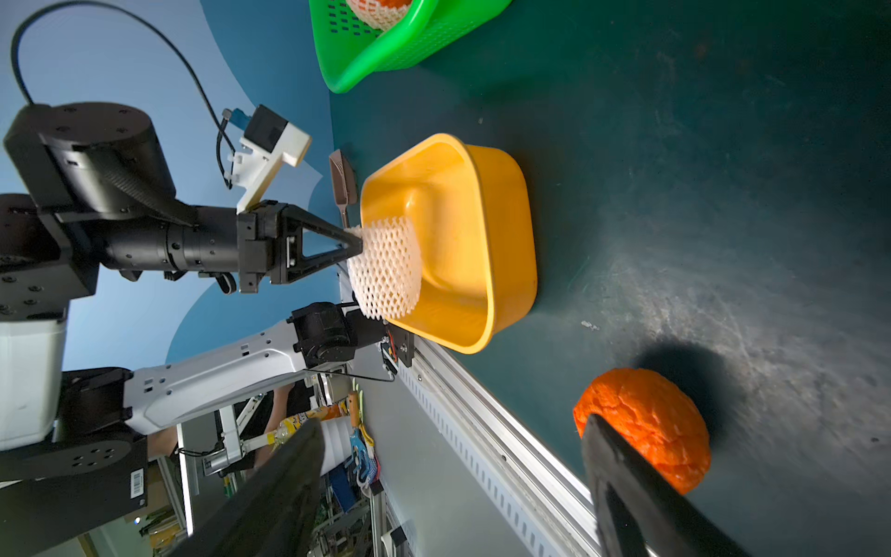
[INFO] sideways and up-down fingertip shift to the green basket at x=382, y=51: 4.8cm left / 11.4cm up
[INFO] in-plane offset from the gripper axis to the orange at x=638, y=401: 10.1cm right / 4.7cm down
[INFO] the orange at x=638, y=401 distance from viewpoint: 16.4cm
